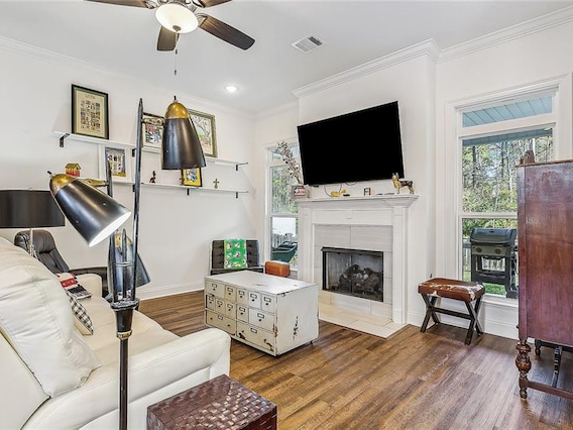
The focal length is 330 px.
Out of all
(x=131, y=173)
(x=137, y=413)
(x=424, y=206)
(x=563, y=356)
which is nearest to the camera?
(x=137, y=413)

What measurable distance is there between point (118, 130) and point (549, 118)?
4.74 meters

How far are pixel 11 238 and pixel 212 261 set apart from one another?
2.34 m

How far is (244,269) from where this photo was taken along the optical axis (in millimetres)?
4857

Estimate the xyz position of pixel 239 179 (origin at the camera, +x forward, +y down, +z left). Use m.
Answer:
(5.66, -0.62, 0.80)

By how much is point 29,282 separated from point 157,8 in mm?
1953

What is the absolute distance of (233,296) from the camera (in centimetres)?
299

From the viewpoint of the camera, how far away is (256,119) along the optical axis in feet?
19.1

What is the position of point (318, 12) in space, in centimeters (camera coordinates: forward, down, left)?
(285, -177, -28)

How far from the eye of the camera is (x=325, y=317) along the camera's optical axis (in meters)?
3.74

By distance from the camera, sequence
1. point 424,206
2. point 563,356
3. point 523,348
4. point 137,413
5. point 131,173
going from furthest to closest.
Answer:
point 131,173, point 424,206, point 563,356, point 523,348, point 137,413

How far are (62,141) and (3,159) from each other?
1.87 feet

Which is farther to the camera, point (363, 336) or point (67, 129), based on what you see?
point (67, 129)

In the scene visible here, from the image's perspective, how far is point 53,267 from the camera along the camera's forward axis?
3.16m

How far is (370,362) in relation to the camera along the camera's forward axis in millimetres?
2591

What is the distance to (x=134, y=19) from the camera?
9.84ft

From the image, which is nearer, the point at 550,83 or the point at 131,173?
the point at 550,83

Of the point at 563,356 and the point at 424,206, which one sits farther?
the point at 424,206

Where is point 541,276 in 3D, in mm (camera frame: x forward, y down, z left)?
(2036, 388, -1619)

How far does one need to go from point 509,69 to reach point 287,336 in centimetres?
326

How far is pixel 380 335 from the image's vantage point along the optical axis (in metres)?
3.16

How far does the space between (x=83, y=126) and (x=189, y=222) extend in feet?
5.93

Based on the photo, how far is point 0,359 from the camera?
3.74ft
